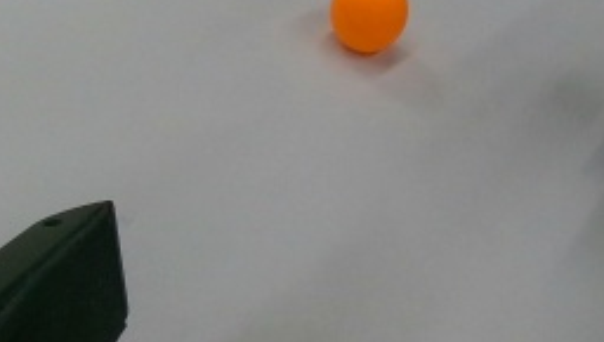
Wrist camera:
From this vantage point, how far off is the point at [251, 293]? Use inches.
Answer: Looks like 6.9in.
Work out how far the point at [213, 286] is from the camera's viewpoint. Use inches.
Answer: It's roughly 6.9in from the lens.
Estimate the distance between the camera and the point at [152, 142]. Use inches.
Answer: I'd say 8.5in.
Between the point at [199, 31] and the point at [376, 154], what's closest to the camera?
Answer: Going with the point at [376, 154].
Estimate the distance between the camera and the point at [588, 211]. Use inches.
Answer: Close to 8.9in.
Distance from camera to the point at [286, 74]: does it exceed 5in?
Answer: Yes.
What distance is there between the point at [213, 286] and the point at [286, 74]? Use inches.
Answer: They're about 4.8in apart.
